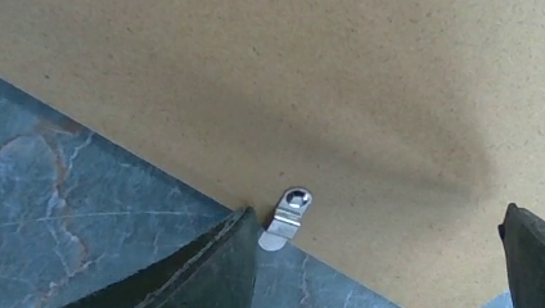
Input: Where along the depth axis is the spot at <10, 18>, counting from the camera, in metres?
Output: 0.127 m.
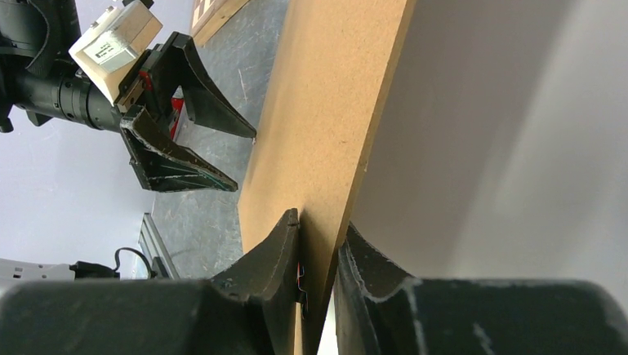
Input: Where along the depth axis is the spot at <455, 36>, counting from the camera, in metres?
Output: 0.201 m.
